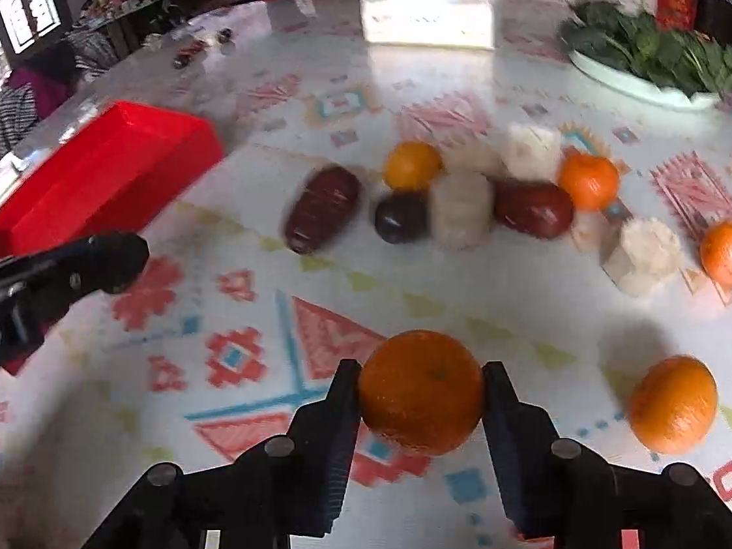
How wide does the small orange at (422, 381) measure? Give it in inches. About 1.4 in.
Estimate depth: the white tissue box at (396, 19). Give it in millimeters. About 353 mm.
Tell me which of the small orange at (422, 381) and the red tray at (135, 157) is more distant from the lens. The red tray.
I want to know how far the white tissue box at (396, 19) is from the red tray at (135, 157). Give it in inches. About 11.3 in.
